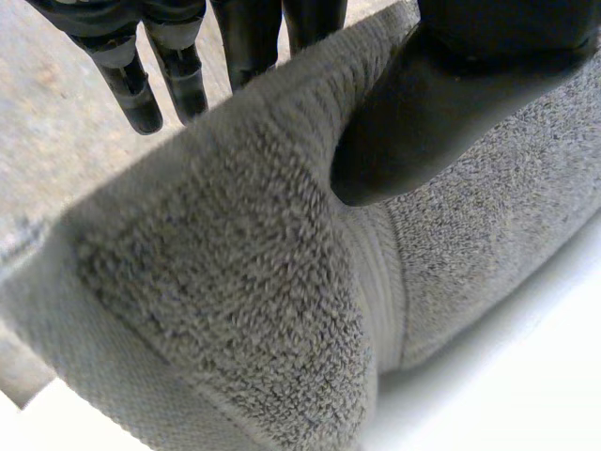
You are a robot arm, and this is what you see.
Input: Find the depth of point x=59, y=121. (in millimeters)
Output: approx. 568 millimeters
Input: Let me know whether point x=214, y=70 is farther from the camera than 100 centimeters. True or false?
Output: false
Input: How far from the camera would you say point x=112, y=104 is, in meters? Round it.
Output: approx. 0.60 meters
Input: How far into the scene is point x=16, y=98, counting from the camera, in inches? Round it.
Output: approx. 21 inches
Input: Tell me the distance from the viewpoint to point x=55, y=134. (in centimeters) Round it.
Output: approx. 57 centimeters
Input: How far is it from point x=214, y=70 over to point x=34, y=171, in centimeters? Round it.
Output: approx. 34 centimeters
